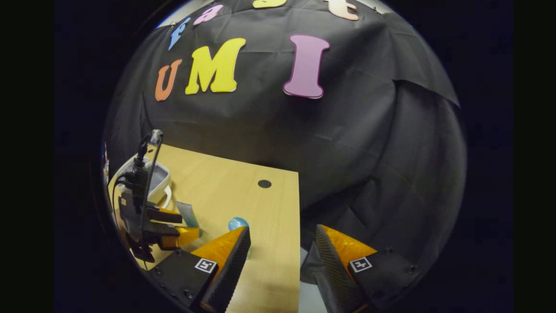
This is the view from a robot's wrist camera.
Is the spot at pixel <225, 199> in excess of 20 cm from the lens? Yes.
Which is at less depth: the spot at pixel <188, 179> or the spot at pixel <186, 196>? spot at pixel <186, 196>
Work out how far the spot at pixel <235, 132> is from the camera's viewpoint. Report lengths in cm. 71.0
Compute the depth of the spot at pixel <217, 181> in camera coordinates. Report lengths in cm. 60.1
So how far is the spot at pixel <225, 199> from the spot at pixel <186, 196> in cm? 14.8
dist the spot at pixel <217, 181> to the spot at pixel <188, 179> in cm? 13.0
